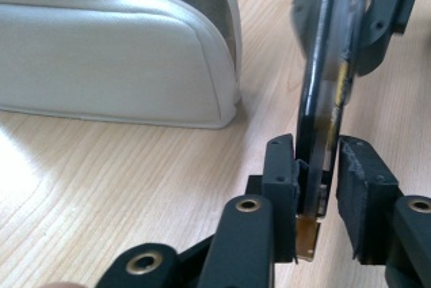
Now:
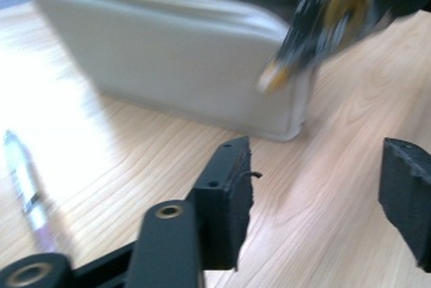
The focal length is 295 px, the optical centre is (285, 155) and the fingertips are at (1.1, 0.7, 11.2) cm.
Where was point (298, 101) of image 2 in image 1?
[223, 83]
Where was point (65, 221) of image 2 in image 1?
out of view
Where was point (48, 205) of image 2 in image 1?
out of view
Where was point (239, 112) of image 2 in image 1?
[160, 106]
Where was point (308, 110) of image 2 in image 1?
[241, 86]
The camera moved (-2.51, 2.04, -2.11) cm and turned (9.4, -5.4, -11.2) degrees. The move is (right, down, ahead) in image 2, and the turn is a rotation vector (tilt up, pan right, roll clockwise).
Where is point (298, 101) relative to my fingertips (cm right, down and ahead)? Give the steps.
Match in image 1: (223, 83)
Lens distortion: small
Without the rotation = (223, 83) rotated by (-9.4, 5.4, 11.2) degrees = (263, 126)
Shift in x = 263 − 298 = -35 px
Pixels from centre = 263 − 285 = -22 px
Depth = (focal length × move right − pixels from centre × move ahead) / shift = (295 × (-2.51) − (-22) × (-2.11)) / (-35) = (-740.45 − 46.42) / (-35) = -786.87 / (-35) = 22.5 cm
Right of the camera = (x − centre x) × depth / focal length = (298 − 285) × 22.5 / 295 = 1.0 cm
Down from the camera = (y − centre y) × depth / focal length = (101 − 155) × 22.5 / 295 = -4.1 cm
From the fingertips = (right, down, depth) − fingertips = (1.0, -4.1, 22.5) − (1.1, 0.7, 11.2) = (-0.1, -4.8, 11.3) cm
Between the fingers? no
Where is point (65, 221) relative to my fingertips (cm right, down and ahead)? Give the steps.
Match in image 1: out of view, so can't triangulate
Estimated depth ≈ 18.5 cm
Right of the camera ≈ -14.0 cm
Down from the camera ≈ 4.2 cm
From the fingertips = (right, down, depth) − fingertips = (-14.0, 4.2, 18.5) − (1.1, 0.7, 11.2) = (-15.1, 3.5, 7.3) cm
Between the fingers? no
